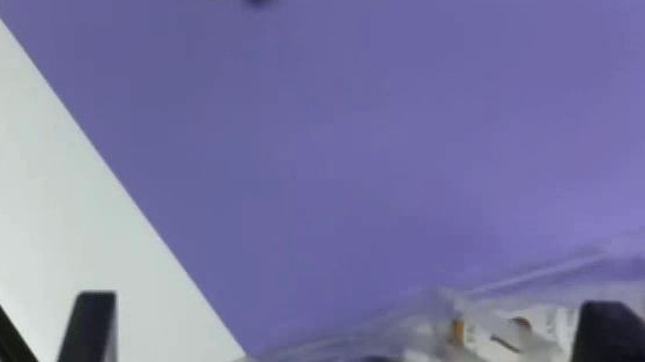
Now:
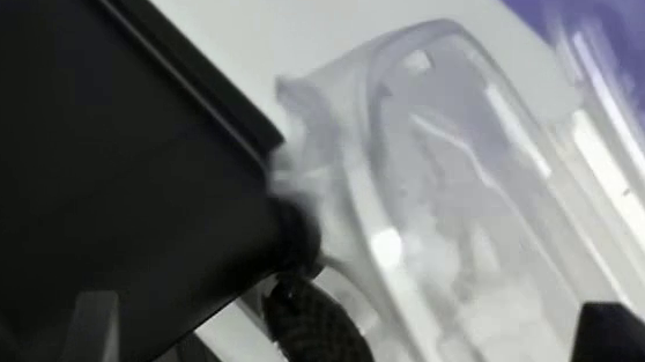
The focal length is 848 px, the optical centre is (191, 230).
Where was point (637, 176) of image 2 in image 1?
out of view
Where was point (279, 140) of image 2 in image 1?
out of view
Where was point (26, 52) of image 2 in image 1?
out of view
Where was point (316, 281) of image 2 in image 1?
out of view
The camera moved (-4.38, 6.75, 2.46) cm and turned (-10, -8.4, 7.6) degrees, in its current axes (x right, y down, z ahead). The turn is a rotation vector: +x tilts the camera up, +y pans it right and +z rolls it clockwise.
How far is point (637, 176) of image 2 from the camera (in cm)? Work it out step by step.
In image 1: out of view, so can't triangulate
Depth by eye ≈ 31.5 cm
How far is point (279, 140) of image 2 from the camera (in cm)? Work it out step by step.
In image 1: out of view, so can't triangulate
Depth by eye ≈ 47.4 cm
